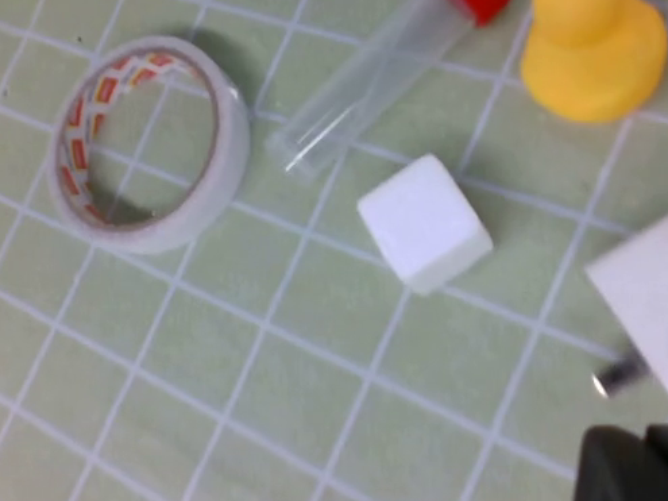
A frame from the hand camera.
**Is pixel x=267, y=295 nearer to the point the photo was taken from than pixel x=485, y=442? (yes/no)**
no

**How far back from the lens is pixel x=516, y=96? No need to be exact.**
around 32 centimetres

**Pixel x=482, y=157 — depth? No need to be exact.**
around 32 centimetres

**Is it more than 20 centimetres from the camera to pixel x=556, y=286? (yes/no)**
yes

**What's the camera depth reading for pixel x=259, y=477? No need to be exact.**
around 31 centimetres

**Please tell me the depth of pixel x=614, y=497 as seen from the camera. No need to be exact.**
around 9 centimetres

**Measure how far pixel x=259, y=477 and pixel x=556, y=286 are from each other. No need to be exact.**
around 13 centimetres

